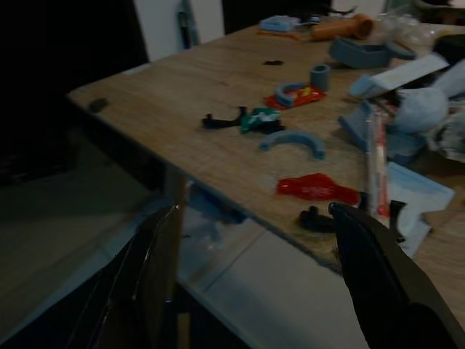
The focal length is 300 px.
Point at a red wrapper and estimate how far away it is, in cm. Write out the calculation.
Location: (317, 187)
Edge pixels: (277, 183), (358, 191)
Apparent size = √((358 − 277)² + (191 − 183)²) = 81 px
Real size ≈ 6.6 cm
Distance from the camera = focal length × real size / apparent size = 300 × 6.6 / 81 = 24.4 cm
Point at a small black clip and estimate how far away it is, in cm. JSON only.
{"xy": [317, 220], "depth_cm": 21.3}
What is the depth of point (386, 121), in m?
0.316
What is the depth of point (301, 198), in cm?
24.2
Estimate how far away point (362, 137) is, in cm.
29.0
